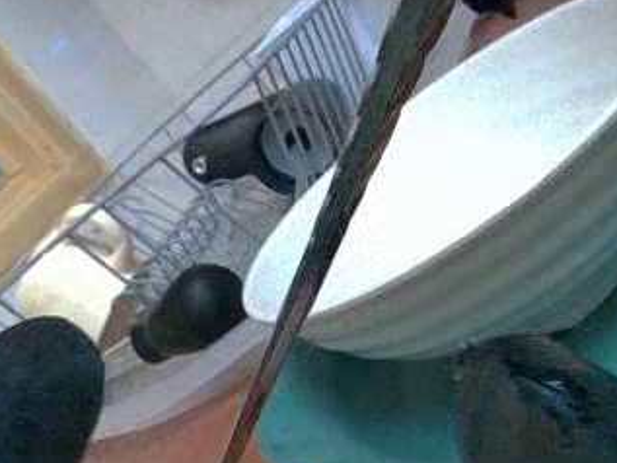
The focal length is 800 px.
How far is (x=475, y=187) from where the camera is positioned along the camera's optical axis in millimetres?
343

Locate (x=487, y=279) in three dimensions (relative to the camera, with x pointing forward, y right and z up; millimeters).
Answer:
(221, 48, -14)

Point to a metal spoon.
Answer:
(335,205)

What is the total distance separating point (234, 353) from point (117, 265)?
6.46 inches

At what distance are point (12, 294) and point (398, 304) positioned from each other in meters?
0.477

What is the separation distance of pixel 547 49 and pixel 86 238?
353 mm

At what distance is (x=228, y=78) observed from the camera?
35.06 inches

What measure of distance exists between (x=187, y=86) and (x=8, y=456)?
86.7 cm

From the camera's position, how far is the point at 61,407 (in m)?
0.080

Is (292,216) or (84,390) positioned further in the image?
(292,216)

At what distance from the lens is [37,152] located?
2.495ft

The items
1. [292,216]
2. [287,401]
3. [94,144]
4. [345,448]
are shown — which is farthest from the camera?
[94,144]

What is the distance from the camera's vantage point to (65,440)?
0.080 meters

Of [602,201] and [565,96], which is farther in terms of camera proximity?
[565,96]

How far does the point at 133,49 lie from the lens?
2.936 ft

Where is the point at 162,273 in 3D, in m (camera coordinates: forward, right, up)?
(0.588, -0.111, -0.032)

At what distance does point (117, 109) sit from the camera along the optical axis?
2.756ft

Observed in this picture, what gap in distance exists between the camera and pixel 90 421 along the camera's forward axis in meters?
0.092
